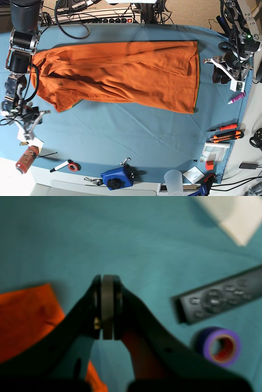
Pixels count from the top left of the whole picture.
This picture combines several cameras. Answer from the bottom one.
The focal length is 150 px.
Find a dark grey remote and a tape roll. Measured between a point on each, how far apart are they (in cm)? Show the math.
Dark grey remote: pixel (227, 294), depth: about 18.6 cm
Tape roll: pixel (220, 346), depth: about 20.3 cm
Difference in the image plane: about 7.1 cm
Depth difference = 20.3 - 18.6 = 1.7 cm
Total distance = sqrt(difference in the image plane^2 + depth difference^2) = sqrt(7.1^2 + 1.7^2) = 7.3 cm
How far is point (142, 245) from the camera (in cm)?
18.0
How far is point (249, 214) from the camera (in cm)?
19.5
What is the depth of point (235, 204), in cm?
18.9
